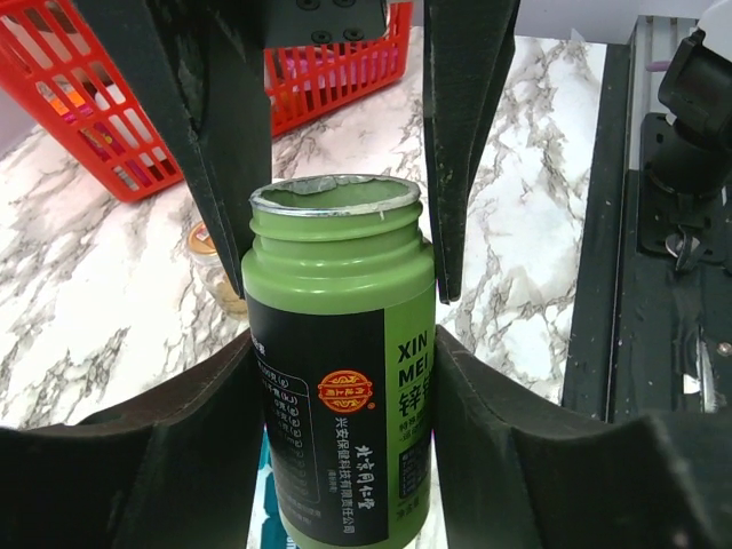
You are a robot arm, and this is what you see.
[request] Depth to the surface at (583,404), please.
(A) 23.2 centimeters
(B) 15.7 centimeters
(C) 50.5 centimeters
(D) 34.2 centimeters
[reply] D
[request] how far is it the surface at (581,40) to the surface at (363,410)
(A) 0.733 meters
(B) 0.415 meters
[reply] A
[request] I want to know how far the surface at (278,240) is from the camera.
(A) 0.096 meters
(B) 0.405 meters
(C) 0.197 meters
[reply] A
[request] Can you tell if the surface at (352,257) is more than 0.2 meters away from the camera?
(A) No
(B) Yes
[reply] A
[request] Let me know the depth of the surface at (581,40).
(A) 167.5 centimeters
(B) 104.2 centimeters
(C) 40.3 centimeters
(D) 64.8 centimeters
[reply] D
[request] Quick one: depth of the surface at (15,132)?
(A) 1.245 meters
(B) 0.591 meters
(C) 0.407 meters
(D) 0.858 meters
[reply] B
